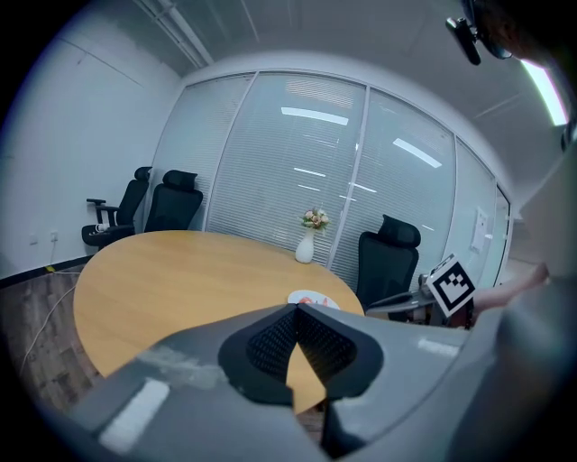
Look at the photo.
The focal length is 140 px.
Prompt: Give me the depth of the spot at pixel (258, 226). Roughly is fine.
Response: approx. 1026 millimetres

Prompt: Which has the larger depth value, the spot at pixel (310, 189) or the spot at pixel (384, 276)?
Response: the spot at pixel (310, 189)

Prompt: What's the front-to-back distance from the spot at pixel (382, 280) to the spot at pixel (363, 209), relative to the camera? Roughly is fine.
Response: approx. 181 millimetres

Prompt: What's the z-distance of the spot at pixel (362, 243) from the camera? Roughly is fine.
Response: approx. 758 millimetres

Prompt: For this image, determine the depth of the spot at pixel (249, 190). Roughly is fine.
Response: approx. 1008 millimetres

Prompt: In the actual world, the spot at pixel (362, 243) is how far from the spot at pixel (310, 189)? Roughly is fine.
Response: approx. 514 millimetres

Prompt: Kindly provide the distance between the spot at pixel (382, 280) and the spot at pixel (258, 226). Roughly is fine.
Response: approx. 942 millimetres

